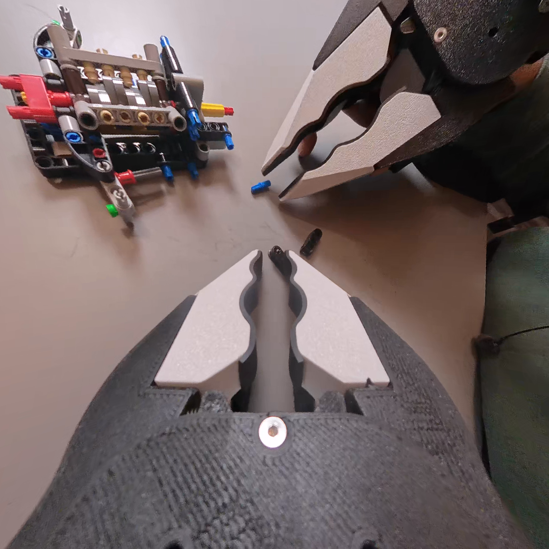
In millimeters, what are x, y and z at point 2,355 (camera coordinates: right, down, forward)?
(-119, 35, 100)

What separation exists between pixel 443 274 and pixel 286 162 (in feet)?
0.63

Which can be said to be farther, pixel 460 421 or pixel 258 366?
pixel 258 366

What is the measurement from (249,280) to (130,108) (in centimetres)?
10.6

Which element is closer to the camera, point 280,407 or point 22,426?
point 22,426

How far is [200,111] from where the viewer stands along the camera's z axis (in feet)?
0.47

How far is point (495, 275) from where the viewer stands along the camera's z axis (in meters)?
0.26

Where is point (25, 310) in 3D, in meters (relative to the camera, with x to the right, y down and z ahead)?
(-0.116, 0.017, 0.107)

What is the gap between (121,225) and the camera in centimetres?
13.2

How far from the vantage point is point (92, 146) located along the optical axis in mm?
113

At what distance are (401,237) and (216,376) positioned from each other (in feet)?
0.73

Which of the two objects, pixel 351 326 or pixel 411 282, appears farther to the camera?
pixel 411 282

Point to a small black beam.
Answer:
[279,258]

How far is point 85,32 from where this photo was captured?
0.499 ft

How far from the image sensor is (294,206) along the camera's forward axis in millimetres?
184

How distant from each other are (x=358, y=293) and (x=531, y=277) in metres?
0.19

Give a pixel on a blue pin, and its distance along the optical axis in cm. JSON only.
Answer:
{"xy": [260, 187], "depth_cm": 17.2}

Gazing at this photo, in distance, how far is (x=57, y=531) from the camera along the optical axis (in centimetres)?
3.8

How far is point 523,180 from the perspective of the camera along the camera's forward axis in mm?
261
